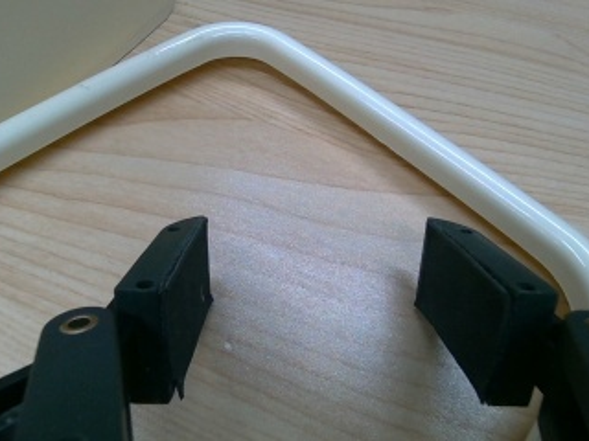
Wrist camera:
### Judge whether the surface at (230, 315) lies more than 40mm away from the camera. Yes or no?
yes

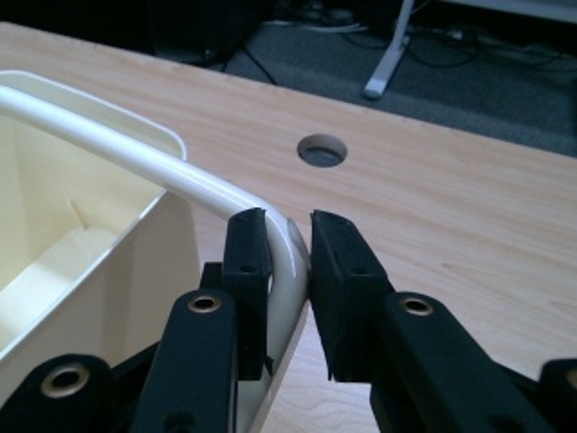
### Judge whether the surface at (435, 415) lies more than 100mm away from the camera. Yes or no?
no

